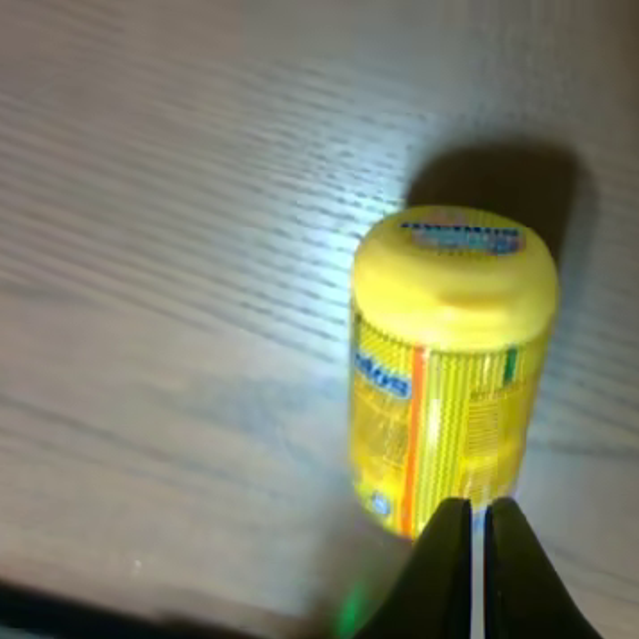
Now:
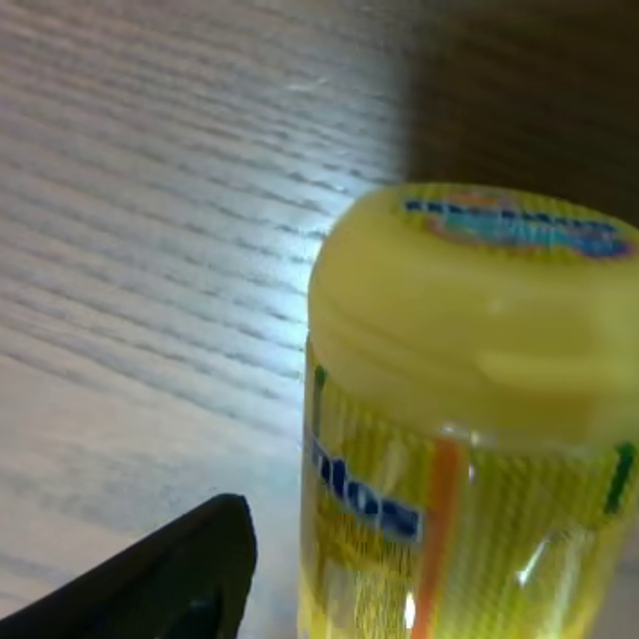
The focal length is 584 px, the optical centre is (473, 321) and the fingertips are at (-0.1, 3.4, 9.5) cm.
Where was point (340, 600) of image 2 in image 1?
[372, 435]
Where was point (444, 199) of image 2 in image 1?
[423, 220]
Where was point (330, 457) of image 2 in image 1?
[363, 357]
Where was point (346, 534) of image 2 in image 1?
[372, 398]
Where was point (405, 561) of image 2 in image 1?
[402, 409]
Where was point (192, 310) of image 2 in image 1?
[273, 281]
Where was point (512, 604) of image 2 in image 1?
[455, 433]
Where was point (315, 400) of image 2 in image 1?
[356, 329]
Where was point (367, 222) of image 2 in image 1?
[381, 235]
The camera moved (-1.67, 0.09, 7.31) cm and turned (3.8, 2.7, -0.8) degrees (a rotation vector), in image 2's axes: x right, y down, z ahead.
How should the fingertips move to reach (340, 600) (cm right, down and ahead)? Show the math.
In image 1: (372, 435)
Lens distortion: small
With the camera's turn undone = (372, 435) rotated by (-3.8, -2.7, 0.8) degrees = (340, 475)
Shift in y = 475 - 600 = -125 px
Pixels from centre = 475 - 321 = 154 px
Depth = (focal length * move down - pixels from centre * move ahead) / shift = (584 * 0.09 - 154 * 7.31) / (-125) = (52.56 - 1125.74) / (-125) = -1073.18 / (-125) = 8.6 cm
Right of the camera = (x - centre x) * depth / focal length = (340 - 473) * 8.6 / 584 = -2.0 cm
Down from the camera = (y - centre y) * depth / focal length = (600 - 321) * 8.6 / 584 = 4.1 cm
From the fingertips = (right, down, depth) - fingertips = (-2.0, 4.1, 8.6) - (-0.1, 3.4, 9.5) = (-1.9, 0.7, -0.9) cm
Between the fingers? yes
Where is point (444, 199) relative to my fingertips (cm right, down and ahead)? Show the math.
In image 1: (423, 220)
Lens distortion: small
With the camera's turn undone = (423, 220) rotated by (-3.8, -2.7, 0.8) degrees = (397, 258)
Shift in y = 258 - 199 = 59 px
Pixels from centre = 258 - 321 = -63 px
Depth = (focal length * move down - pixels from centre * move ahead) / shift = (584 * 0.09 - (-63) * 7.31) / 59 = (52.56 - (-460.53)) / 59 = 513.09 / 59 = 8.7 cm
Right of the camera = (x - centre x) * depth / focal length = (444 - 473) * 8.7 / 584 = -0.4 cm
Down from the camera = (y - centre y) * depth / focal length = (199 - 321) * 8.7 / 584 = -1.8 cm
From the fingertips = (right, down, depth) - fingertips = (-0.4, -1.8, 8.7) - (-0.1, 3.4, 9.5) = (-0.3, -5.2, -0.8) cm
Between the fingers? no
